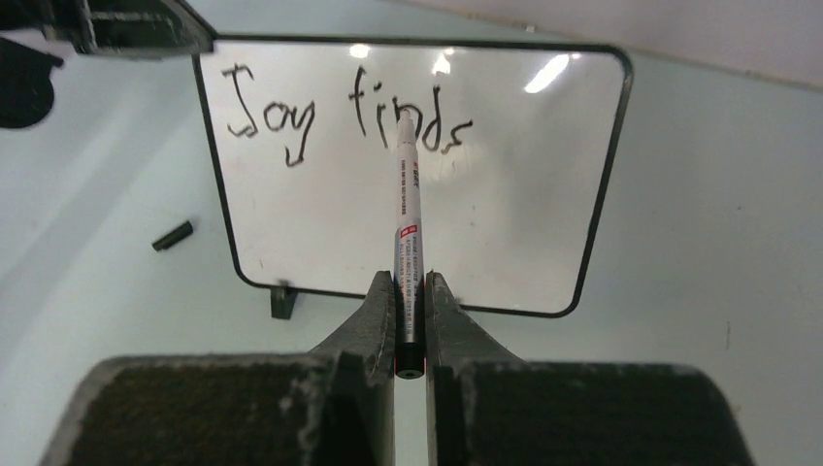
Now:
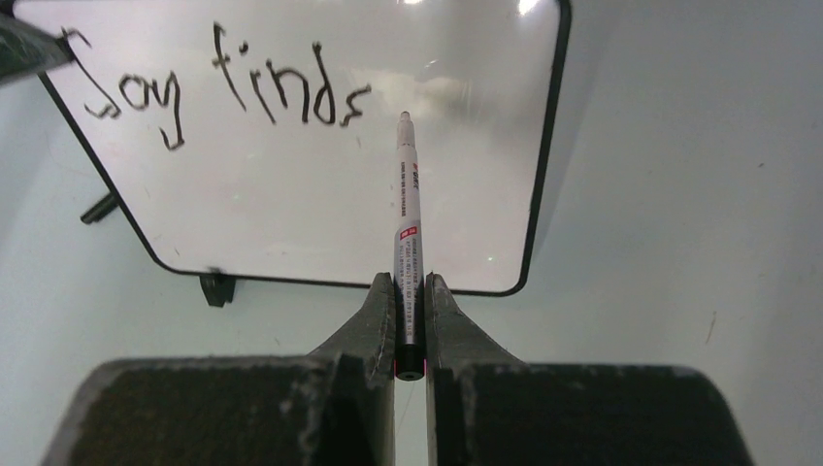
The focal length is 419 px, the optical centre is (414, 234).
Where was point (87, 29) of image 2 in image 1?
[255, 65]
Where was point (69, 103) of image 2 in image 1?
[215, 123]
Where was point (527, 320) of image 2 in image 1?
[576, 345]
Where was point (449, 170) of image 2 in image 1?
[523, 194]
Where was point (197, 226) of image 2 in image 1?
[286, 241]
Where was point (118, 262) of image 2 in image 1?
[185, 283]
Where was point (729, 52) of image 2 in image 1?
[714, 143]
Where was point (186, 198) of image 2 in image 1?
[286, 212]
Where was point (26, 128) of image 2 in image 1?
[116, 167]
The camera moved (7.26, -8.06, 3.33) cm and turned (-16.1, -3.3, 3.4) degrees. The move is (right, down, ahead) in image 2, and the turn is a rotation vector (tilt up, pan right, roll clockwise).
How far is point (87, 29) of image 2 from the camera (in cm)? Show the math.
In image 1: (255, 65)
Lens distortion: small
With the camera's turn undone = (255, 65) rotated by (16.1, 3.3, -3.4) degrees = (243, -76)
Disparity in x = 243 - 87 = 156 px
Pixels from centre = 243 - 414 = -171 px
Depth = (focal length * move right - pixels from centre * move ahead) / disparity = (419 * 7.26 - (-171) * 3.33) / 156 = (3041.94 - (-569.43)) / 156 = 3611.37 / 156 = 23.1 cm
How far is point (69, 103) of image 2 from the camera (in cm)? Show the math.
In image 1: (215, 123)
Lens distortion: small
With the camera's turn undone = (215, 123) rotated by (16.1, 3.3, -3.4) degrees = (212, 2)
Disparity in x = 212 - 69 = 143 px
Pixels from centre = 212 - 414 = -202 px
Depth = (focal length * move right - pixels from centre * move ahead) / disparity = (419 * 7.26 - (-202) * 3.33) / 143 = (3041.94 - (-672.66)) / 143 = 3714.6 / 143 = 26.0 cm
